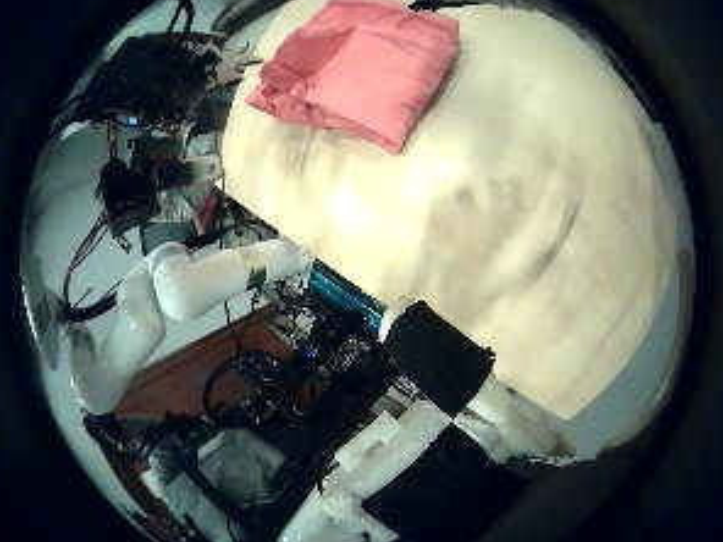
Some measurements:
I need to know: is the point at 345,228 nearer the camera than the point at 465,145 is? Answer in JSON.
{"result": false}

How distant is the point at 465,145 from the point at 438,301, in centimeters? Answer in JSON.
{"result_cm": 22.7}

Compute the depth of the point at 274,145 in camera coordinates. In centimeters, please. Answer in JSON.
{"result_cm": 32.8}

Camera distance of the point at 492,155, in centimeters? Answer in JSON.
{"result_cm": 17.6}

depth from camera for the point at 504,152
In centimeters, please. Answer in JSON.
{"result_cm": 16.6}

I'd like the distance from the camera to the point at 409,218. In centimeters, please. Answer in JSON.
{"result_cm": 25.7}

